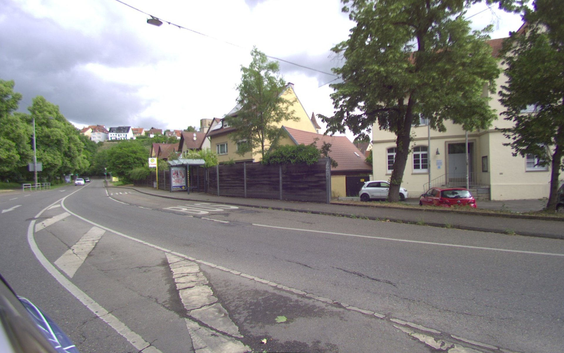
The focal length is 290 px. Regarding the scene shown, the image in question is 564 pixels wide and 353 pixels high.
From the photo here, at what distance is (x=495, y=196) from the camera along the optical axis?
1949cm

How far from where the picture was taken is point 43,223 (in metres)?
10.4

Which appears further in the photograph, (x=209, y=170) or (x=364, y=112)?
(x=209, y=170)

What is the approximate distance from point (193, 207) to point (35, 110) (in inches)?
2065

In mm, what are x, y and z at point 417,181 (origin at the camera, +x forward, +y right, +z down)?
(23622, 11267, 448)

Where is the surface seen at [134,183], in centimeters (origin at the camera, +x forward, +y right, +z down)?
(4692, -2300, 128)

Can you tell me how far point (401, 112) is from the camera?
1427 centimetres

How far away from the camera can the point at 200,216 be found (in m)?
12.1

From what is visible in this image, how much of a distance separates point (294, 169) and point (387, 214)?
5.90 m

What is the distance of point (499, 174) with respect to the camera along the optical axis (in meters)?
19.5

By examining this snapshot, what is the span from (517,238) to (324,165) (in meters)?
7.80

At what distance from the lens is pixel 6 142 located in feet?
109

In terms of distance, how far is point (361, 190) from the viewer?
23000mm

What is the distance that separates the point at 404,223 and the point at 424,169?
17146mm

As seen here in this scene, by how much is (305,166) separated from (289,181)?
125 cm

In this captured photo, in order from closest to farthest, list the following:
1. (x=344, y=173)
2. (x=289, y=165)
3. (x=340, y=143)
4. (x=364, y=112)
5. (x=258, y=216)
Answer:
(x=258, y=216)
(x=289, y=165)
(x=364, y=112)
(x=344, y=173)
(x=340, y=143)

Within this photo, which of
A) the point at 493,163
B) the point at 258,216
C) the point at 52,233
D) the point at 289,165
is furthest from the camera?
the point at 493,163

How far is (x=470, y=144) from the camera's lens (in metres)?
22.9

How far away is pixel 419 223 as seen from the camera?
8.48 metres

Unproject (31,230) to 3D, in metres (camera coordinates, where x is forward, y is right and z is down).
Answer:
(8.83, -7.42, 1.62)

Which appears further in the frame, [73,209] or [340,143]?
[340,143]

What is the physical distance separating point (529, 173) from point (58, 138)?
199ft

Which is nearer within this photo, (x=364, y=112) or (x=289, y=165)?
(x=289, y=165)
